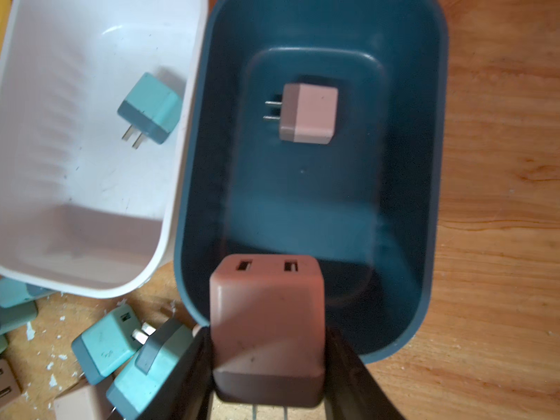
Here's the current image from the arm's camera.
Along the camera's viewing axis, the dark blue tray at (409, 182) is 179 millimeters out.
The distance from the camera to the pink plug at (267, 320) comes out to 75 millimeters.
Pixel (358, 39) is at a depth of 213 millimeters.
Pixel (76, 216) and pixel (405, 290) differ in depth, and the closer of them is pixel (405, 290).
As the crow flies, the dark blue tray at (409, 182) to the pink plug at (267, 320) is 153 millimeters.
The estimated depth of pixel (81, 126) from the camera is 234 millimeters.
